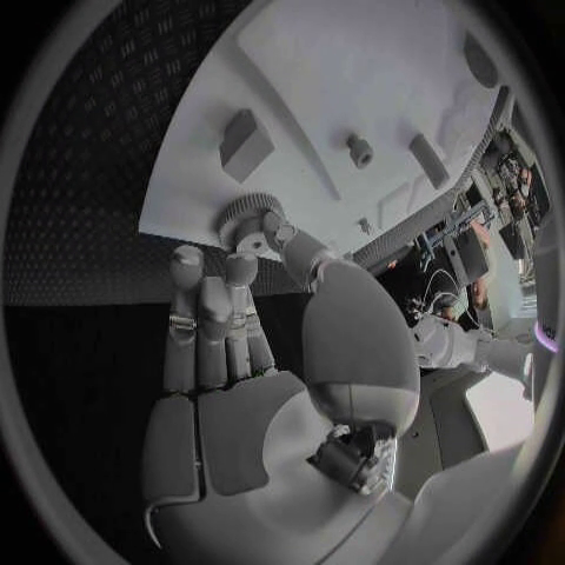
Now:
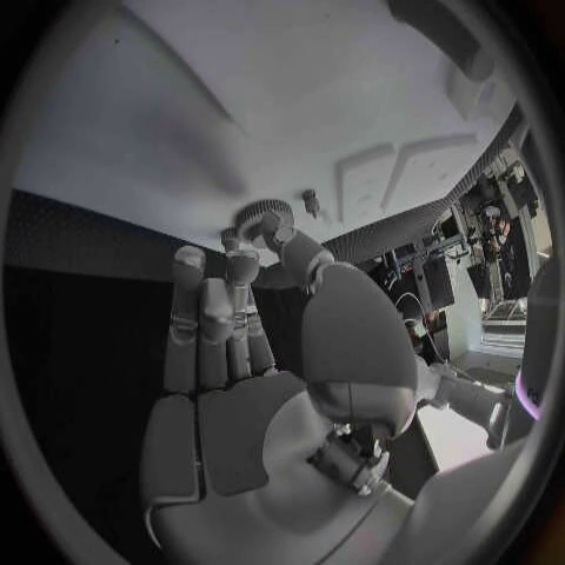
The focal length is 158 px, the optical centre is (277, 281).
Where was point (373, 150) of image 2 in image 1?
[399, 187]
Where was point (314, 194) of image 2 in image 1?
[366, 218]
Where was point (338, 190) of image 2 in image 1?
[379, 211]
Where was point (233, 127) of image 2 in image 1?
[335, 199]
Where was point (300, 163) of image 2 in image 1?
[361, 205]
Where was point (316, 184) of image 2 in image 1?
[367, 212]
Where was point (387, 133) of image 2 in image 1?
[406, 178]
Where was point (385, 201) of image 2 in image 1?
[409, 206]
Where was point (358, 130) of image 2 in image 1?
[391, 183]
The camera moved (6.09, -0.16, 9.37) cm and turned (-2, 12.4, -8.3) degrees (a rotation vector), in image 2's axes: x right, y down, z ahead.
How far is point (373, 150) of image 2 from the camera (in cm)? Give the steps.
Same point in image 1: (399, 187)
Lens distortion: too large to triangulate
Depth by eye ≈ 9.5 cm
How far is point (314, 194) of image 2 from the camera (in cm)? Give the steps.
Same point in image 1: (366, 218)
Lens distortion: too large to triangulate
Depth by eye ≈ 13.8 cm
